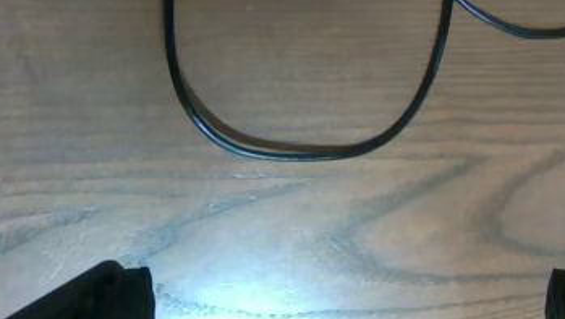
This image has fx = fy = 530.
Find the depth of point (136, 209).
=> 0.283 meters.
distance from camera to point (389, 80)?
=> 0.303 meters.
Work out how far point (169, 259) is from point (381, 211).
=> 0.119 meters.
Report the depth value at point (416, 29).
=> 0.305 meters.
